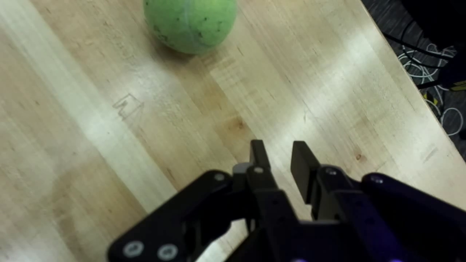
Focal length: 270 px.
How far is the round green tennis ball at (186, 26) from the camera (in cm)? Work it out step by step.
Actual span ~ 5.5 cm
Opposite edges: (150, 26), (232, 26)
Apparent span = 232 - 150 = 82 px
Depth = focal length * actual span / apparent span = 270 * 5.5 / 82 = 18.1 cm
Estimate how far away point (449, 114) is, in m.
1.687
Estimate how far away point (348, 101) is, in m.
0.261
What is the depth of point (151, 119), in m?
0.211
